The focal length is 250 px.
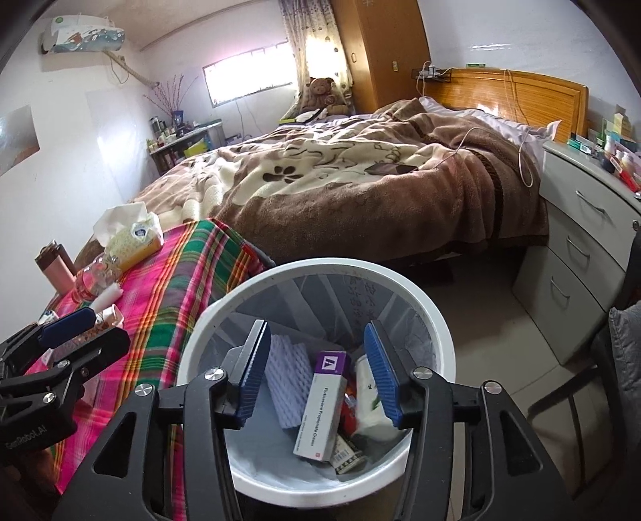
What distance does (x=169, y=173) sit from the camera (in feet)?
4.028

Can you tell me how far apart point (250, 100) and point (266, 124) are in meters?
0.340

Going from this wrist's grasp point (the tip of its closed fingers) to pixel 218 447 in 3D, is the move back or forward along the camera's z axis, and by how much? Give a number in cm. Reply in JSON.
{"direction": "back", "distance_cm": 8.3}

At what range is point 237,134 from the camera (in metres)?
2.359

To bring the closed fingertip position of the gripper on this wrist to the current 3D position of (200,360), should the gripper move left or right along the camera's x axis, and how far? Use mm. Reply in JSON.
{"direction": "left", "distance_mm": 113}

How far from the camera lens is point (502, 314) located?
0.676 meters

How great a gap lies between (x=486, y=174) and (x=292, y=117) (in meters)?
2.175

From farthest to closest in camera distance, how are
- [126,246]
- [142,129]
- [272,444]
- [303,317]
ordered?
[142,129], [126,246], [303,317], [272,444]

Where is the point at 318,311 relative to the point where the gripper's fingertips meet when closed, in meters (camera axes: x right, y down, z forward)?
(0.004, 0.022, 0.180)

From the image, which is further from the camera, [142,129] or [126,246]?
[142,129]

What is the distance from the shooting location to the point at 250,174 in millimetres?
733

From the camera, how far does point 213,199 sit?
2.248 feet

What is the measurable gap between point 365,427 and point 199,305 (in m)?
0.252

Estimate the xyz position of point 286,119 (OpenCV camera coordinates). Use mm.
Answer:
(-273, -1460, 2142)

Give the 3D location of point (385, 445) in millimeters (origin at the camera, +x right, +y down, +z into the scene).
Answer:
(76, 191, 203)

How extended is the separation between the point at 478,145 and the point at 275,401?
2.768 ft

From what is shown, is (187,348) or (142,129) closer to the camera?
(187,348)

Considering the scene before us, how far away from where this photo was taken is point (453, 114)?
0.946 metres

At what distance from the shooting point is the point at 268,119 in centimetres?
230.3

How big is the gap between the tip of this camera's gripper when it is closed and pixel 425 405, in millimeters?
76

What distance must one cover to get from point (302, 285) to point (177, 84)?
2.969 metres

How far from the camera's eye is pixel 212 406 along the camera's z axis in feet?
0.198

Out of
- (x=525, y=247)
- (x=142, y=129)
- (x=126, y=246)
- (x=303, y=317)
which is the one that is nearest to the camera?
(x=303, y=317)

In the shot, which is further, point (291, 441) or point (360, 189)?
point (360, 189)

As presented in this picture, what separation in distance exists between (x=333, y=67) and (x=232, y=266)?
2495mm

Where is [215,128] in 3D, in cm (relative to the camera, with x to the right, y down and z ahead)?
(-101.3, -141.6, 211.6)

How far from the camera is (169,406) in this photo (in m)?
0.061
